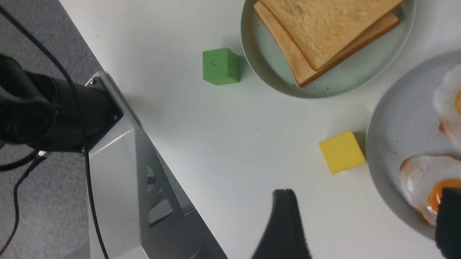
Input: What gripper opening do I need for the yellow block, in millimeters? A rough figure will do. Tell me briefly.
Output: About 34 millimetres, judging by the image.
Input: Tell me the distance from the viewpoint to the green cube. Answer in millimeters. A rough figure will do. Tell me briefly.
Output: About 386 millimetres from the camera.
